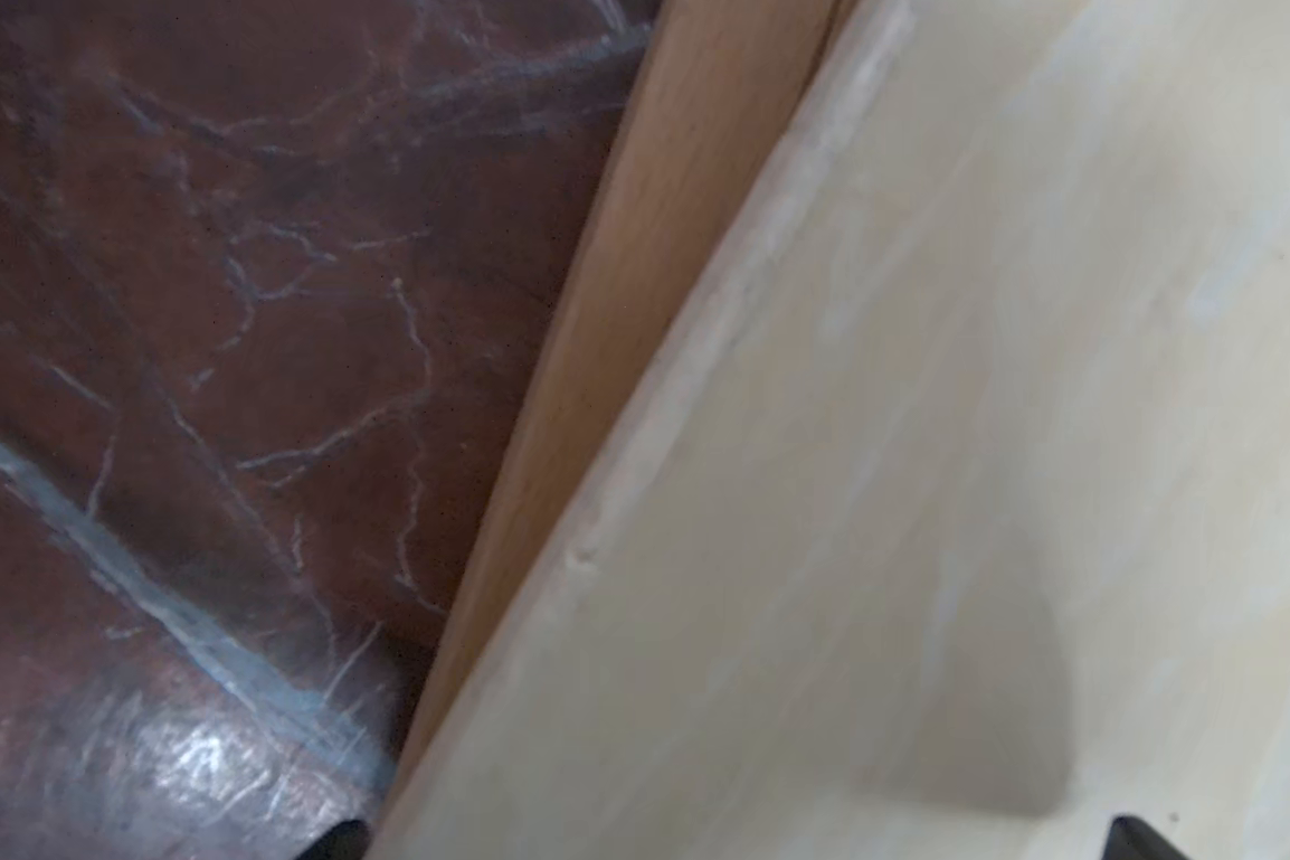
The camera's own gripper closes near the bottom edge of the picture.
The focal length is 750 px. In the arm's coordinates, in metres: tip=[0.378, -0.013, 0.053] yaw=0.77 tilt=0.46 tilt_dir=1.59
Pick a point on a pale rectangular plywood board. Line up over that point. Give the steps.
Pale rectangular plywood board: at (1207, 454)
Going straight down, the gripper lands at: (738, 856)
Gap right in the image: about 0.061 m
Gap up in the image: about 0.047 m
Image right, in the arm's axes = (cos(yaw), sin(yaw)) = (cos(0.77), sin(0.77)) = (0.718, 0.696)
Image up, in the arm's axes = (-sin(yaw), cos(yaw)) = (-0.696, 0.718)
Move = gap right * image right + gap up * image up = 0.061 * (0.718, 0.696) + 0.047 * (-0.696, 0.718) = (0.011, 0.076) m
Target = tip + move = (0.378, -0.013) + (0.011, 0.076) = (0.389, 0.063) m
Distance to move = sqrt(0.011^2 + 0.076^2) = 0.077 m
Lined up before moving (within 0.02 m)? 0.077 >= 0.02, so no
